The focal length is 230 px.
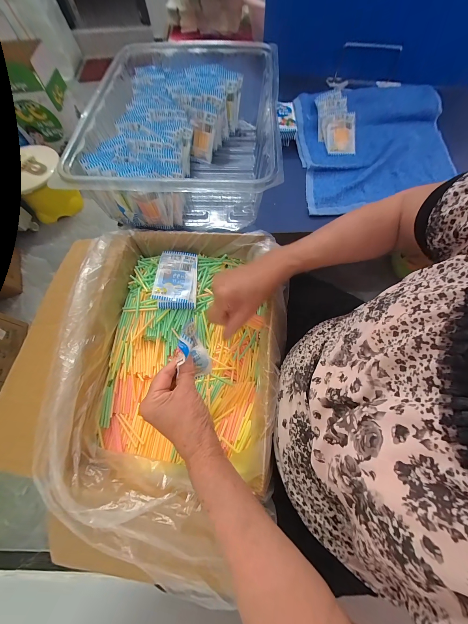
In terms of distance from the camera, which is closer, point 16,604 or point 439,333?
point 439,333

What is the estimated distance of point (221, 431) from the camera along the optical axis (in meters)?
0.350

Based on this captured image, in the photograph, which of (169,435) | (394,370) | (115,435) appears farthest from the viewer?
(115,435)

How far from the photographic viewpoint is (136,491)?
0.857 feet

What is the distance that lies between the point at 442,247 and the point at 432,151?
44.9 centimetres

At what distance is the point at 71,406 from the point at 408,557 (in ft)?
1.157

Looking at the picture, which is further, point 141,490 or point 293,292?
point 293,292

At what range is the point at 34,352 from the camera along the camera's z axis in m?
0.363

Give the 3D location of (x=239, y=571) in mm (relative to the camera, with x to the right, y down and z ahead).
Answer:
(5, 226, 198)

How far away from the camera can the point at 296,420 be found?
0.931 ft

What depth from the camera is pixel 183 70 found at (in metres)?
0.526

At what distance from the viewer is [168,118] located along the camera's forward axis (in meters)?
0.501

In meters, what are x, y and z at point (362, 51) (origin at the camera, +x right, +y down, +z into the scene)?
(0.358, -0.726, 0.633)

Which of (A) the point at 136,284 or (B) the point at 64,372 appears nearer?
(B) the point at 64,372

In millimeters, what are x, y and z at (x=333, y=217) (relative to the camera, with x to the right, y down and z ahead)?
(206, -196, 472)

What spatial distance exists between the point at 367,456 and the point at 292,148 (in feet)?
2.144

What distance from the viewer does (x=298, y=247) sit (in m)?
0.319

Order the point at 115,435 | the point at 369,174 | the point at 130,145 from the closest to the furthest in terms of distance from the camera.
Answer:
the point at 115,435
the point at 130,145
the point at 369,174

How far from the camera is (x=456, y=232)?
0.226 metres

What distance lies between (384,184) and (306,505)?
61.0 centimetres

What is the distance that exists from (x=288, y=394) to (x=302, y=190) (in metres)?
0.432

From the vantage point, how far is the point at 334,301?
0.469 meters

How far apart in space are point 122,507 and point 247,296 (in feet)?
0.909
